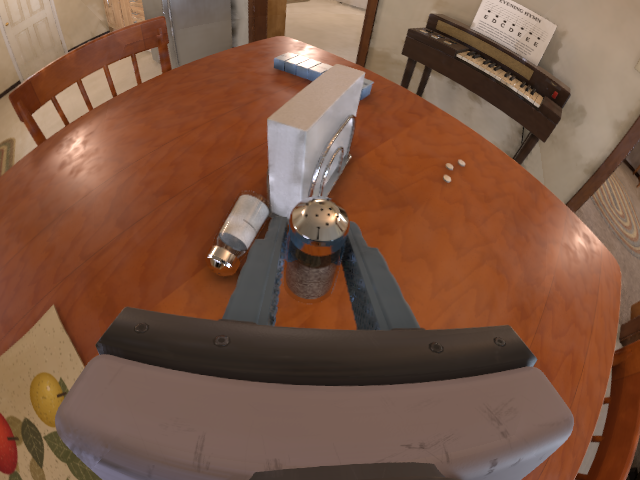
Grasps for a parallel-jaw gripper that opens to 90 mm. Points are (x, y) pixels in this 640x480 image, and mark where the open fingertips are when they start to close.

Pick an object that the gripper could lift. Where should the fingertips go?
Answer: [[203, 252], [244, 284]]

